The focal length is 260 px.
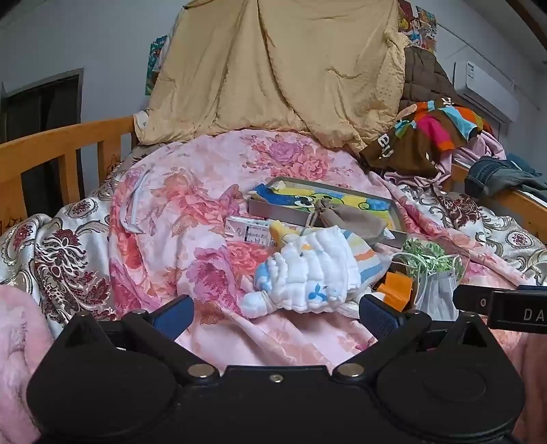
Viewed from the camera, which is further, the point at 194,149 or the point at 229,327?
the point at 194,149

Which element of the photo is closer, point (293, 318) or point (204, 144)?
point (293, 318)

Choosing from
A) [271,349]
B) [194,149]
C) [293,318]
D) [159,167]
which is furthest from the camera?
[194,149]

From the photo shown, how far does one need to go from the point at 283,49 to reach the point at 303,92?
0.283m

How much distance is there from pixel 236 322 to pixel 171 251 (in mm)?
133

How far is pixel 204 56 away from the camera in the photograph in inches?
40.69

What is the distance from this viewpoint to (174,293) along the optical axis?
0.913 ft

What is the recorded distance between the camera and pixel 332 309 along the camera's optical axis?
242 mm

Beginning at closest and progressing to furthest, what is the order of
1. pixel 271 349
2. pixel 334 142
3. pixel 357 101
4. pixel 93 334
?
pixel 93 334 → pixel 271 349 → pixel 334 142 → pixel 357 101

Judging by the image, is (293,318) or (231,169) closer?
(293,318)

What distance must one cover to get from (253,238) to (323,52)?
3.986 ft

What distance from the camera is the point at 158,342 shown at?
0.233 feet

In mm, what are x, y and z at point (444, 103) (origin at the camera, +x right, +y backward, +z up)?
(734, -831, 581)

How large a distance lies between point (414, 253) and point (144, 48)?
1.641 m

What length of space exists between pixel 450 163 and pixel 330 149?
48.2 cm

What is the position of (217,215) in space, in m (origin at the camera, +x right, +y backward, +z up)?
(-0.086, -0.367, 0.030)

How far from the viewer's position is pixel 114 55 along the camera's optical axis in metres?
1.009

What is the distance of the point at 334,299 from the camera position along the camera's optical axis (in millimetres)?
240

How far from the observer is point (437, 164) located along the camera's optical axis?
76.4 centimetres

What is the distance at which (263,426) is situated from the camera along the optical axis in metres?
0.041

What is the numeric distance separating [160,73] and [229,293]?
1285 millimetres

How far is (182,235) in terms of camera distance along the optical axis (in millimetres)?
299

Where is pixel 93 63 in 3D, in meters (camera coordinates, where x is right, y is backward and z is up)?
(-1.135, -0.991, 1.067)
